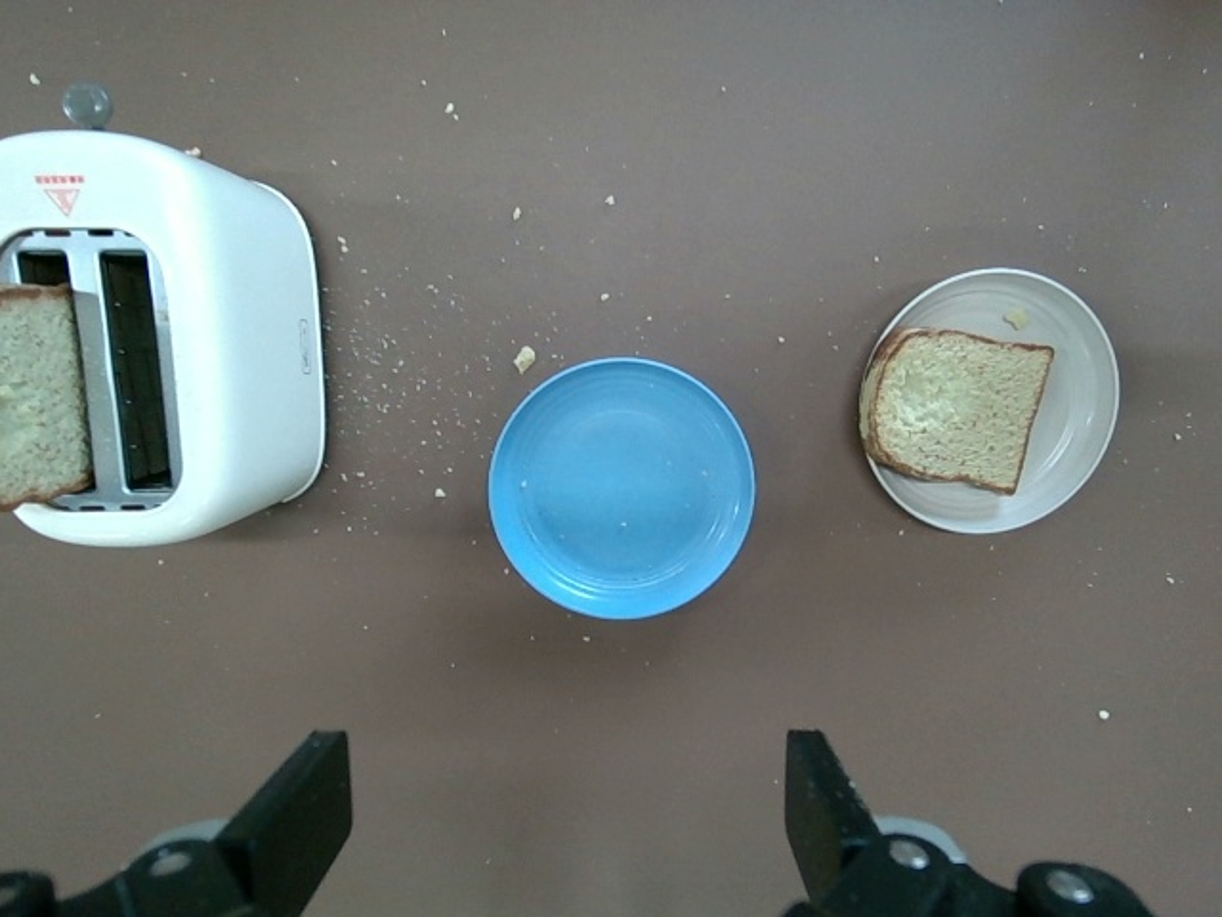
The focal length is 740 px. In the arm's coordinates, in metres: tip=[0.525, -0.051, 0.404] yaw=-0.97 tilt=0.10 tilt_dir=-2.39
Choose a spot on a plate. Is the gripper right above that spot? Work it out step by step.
Plate: pixel (621, 478)
Going straight down, the gripper lands at: (596, 449)
Error right in the picture ≈ 0.019 m
Error up in the picture ≈ -0.023 m
Picture right, in the arm's axes = (cos(yaw), sin(yaw)) = (cos(-0.97), sin(-0.97)) = (0.565, -0.825)
Picture up, in the arm's axes = (-sin(yaw), cos(yaw)) = (0.825, 0.565)
Move = error right × picture right + error up × picture up = 0.019 × (0.565, -0.825) + (-0.023) × (0.825, 0.565) = (-0.008, -0.029) m
Target = tip + move = (0.525, -0.051) + (-0.008, -0.029) = (0.517, -0.080) m
Distance to move = √((-0.008)² + (-0.029)²) = 0.030 m
Lined up (within 0.02 m)? 0.030 ≥ 0.02, so no
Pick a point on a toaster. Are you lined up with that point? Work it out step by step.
Toaster: pixel (184, 258)
Going straight down, the gripper lands at: (596, 449)
Error right in the picture ≈ -0.210 m
Error up in the picture ≈ 0.131 m
Picture right, in the arm's axes = (cos(yaw), sin(yaw)) = (cos(-0.97), sin(-0.97)) = (0.565, -0.825)
Picture up, in the arm's axes = (-sin(yaw), cos(yaw)) = (0.825, 0.565)
Move = error right × picture right + error up × picture up = -0.210 × (0.565, -0.825) + 0.131 × (0.825, 0.565) = (-0.011, 0.247) m
Target = tip + move = (0.525, -0.051) + (-0.011, 0.247) = (0.514, 0.196) m
Distance to move = √((-0.011)² + 0.247²) = 0.247 m
Lined up (within 0.02 m)? 0.247 ≥ 0.02, so no
